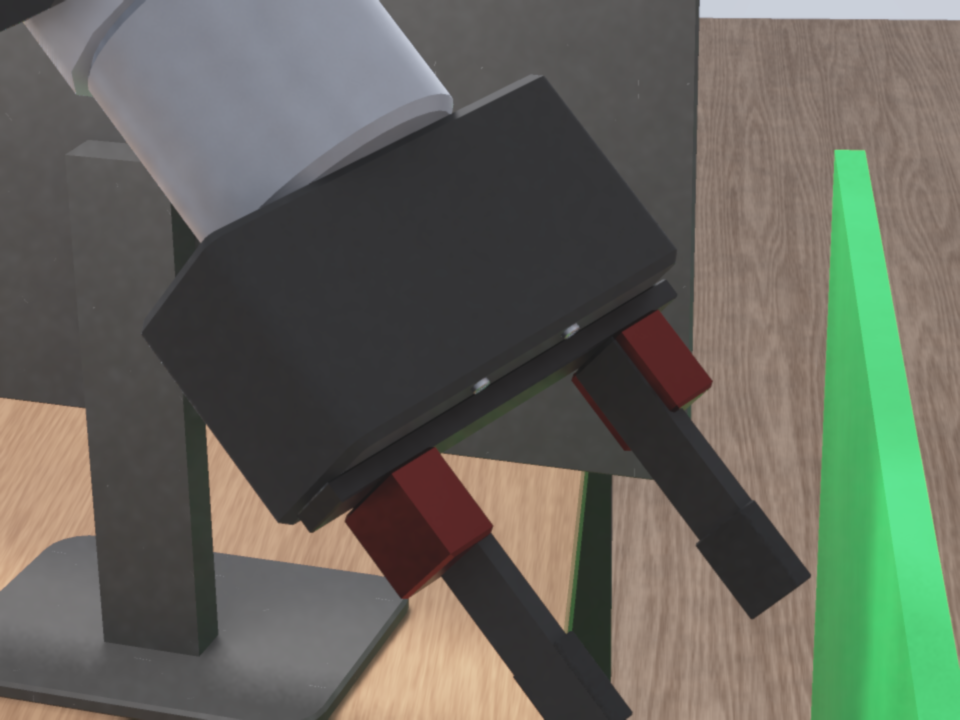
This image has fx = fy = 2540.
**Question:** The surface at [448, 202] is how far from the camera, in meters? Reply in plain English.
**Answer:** The distance from the camera to the surface at [448, 202] is 0.63 metres.

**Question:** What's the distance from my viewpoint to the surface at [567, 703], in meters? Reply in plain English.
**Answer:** The surface at [567, 703] sits 0.61 metres from the camera.

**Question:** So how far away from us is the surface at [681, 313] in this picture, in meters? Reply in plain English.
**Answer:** The surface at [681, 313] lies at roughly 1.19 metres from the camera.

